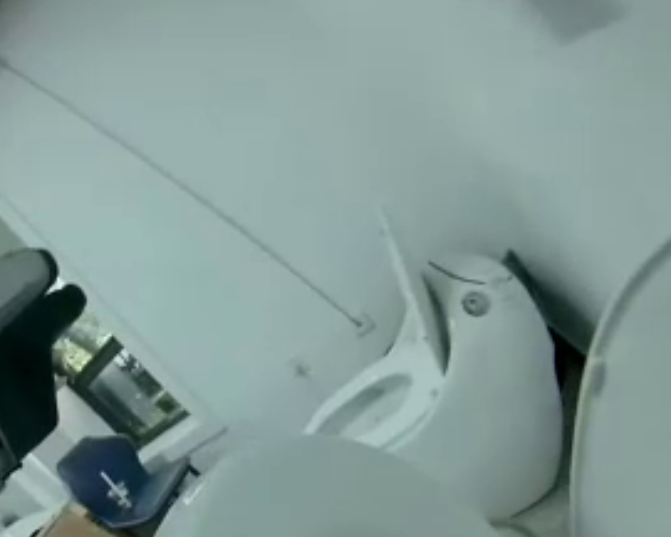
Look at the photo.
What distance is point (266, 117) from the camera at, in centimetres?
Point (266, 117) sits about 140.4 centimetres away.
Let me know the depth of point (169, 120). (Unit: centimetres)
140.0 centimetres, roughly.
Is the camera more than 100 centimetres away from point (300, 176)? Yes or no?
yes
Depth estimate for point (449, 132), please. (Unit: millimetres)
The depth is 1097 millimetres.
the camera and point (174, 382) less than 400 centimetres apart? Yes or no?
yes
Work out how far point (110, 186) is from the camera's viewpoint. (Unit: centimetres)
I'd say 145.2 centimetres.
